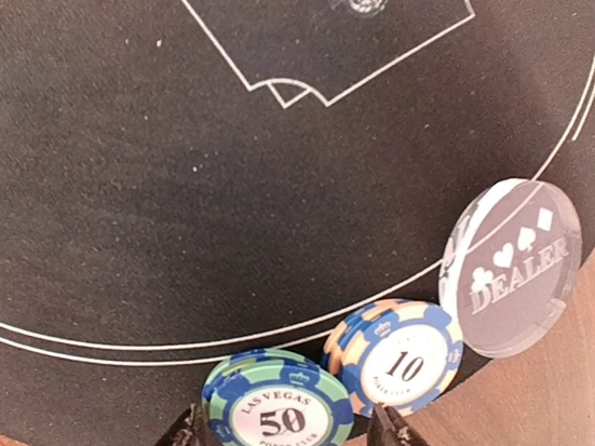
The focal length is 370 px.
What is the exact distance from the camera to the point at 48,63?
0.242 feet

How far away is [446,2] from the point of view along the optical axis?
0.297ft

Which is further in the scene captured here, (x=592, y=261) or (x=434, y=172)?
(x=592, y=261)

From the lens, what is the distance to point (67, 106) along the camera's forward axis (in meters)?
0.08

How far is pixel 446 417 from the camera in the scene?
123mm

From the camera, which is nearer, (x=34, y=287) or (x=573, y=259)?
(x=34, y=287)

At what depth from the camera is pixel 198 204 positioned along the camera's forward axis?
8.9 centimetres

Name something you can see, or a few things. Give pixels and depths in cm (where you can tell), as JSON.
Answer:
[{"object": "black round mat", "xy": [150, 169], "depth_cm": 8.5}, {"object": "clear dealer button", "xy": [512, 268]}]

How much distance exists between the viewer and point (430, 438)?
124mm

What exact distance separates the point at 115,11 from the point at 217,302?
0.08 m

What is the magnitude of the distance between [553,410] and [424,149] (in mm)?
160

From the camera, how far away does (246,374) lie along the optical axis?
0.09 metres

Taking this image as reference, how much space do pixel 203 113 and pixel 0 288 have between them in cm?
7.9

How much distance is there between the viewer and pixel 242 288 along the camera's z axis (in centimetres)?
9.5

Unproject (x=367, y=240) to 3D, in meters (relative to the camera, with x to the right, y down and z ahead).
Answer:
(0.019, 0.005, 0.099)

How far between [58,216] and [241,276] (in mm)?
52

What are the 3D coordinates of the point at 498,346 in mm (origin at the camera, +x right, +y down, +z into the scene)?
(69, 41, 107)
